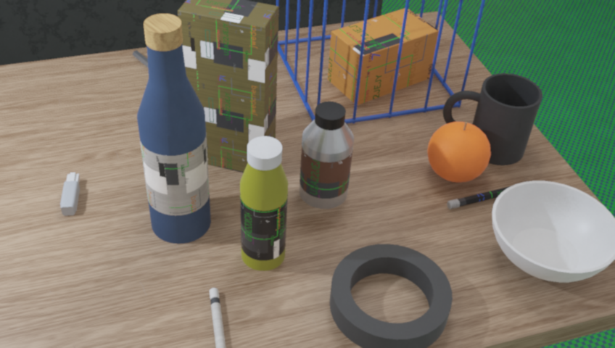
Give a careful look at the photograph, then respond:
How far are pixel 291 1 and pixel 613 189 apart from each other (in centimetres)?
125.6

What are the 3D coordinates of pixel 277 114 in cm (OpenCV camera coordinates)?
(-3.6, -7.2, 89.1)

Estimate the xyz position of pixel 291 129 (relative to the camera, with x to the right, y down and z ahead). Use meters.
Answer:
(-0.018, -0.053, 0.871)

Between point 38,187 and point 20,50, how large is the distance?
470 millimetres

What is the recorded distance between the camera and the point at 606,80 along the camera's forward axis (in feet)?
8.139

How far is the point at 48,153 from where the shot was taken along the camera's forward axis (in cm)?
81.8

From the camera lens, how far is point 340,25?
105.2 cm

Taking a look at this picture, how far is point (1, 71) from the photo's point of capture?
3.047ft

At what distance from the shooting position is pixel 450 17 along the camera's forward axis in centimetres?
274.5

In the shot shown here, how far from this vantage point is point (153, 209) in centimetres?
71.0

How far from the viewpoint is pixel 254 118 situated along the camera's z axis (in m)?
0.754

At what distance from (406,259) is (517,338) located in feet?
0.399

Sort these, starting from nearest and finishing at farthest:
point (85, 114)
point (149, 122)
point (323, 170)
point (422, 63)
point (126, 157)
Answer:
point (149, 122) → point (323, 170) → point (126, 157) → point (85, 114) → point (422, 63)

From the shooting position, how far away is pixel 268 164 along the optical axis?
626 millimetres

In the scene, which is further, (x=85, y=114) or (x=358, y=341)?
(x=85, y=114)

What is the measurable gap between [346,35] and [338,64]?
0.039 metres

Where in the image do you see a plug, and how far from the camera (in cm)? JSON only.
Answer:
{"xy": [70, 194], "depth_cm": 75.2}

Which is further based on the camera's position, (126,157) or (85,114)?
(85,114)
